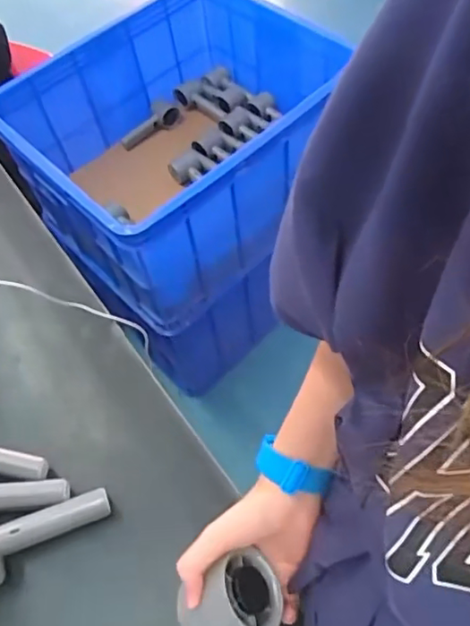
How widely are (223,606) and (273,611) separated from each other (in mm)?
42

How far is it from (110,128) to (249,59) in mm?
345

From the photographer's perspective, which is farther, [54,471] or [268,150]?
[268,150]

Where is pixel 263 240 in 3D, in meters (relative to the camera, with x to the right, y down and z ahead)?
(0.058, -0.150, 1.151)

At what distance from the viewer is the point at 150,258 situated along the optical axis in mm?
933

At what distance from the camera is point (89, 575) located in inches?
23.68

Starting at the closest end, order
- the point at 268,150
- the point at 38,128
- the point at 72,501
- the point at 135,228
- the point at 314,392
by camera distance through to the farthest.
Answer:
the point at 314,392 → the point at 72,501 → the point at 135,228 → the point at 268,150 → the point at 38,128

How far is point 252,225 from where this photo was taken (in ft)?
3.64

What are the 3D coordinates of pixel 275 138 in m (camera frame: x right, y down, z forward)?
(0.071, -0.308, 0.981)

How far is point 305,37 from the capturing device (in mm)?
1133

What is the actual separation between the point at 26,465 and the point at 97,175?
0.81 metres

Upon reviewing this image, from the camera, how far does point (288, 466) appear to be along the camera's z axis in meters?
0.43

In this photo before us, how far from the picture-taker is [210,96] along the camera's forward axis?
1.28 metres

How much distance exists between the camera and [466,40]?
15.2cm

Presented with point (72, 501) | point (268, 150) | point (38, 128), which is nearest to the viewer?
point (72, 501)

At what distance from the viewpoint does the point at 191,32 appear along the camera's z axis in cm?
122.2

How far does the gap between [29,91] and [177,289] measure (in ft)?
1.54

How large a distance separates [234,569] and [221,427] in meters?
0.86

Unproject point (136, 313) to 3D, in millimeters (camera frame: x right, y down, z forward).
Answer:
(-191, -4, 1129)

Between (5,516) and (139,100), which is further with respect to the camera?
(139,100)

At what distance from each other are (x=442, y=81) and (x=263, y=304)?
1111mm

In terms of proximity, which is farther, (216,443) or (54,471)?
(216,443)

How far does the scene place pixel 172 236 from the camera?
3.020 ft
